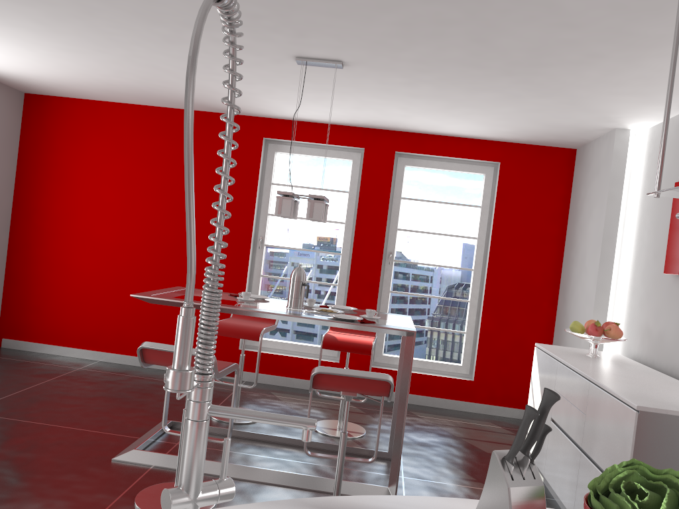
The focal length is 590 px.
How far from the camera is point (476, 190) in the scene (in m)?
5.74

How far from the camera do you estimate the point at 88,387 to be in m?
4.95

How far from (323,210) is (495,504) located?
266 cm

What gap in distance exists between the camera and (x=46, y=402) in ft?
14.5

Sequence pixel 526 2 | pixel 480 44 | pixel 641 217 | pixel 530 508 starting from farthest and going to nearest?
pixel 641 217 → pixel 480 44 → pixel 526 2 → pixel 530 508

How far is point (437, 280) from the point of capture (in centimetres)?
577

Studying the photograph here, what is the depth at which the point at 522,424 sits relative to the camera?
1.13 m

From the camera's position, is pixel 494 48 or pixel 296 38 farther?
pixel 296 38

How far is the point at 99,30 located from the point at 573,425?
3.74m

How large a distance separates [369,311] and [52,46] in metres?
2.92

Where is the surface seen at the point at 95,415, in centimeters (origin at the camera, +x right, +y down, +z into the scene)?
(-177, 117, 428)

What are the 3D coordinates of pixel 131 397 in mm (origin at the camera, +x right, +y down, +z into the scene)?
(-1703, 1171, 4817)

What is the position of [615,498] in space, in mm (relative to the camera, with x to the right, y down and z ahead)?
(524, 463, 1117)

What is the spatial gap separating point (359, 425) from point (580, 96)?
297 centimetres

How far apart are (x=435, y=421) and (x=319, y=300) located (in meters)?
1.62

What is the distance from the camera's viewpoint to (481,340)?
5.62 m

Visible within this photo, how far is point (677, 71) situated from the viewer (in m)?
3.22

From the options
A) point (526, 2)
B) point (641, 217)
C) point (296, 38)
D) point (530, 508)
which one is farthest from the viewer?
point (641, 217)

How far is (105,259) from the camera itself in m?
5.91

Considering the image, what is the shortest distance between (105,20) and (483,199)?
367 cm

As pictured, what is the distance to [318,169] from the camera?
586 cm

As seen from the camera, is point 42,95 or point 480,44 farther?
point 42,95

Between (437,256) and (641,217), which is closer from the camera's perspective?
(641,217)
